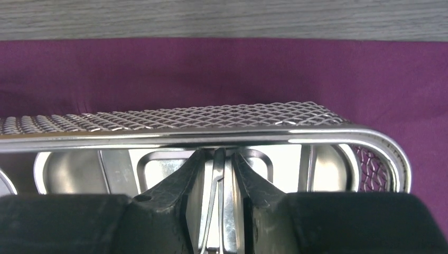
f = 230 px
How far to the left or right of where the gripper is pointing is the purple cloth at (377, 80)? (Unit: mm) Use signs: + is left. -100
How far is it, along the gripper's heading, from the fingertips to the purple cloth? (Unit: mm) 31
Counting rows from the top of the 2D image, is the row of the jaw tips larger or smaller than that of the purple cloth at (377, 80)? larger
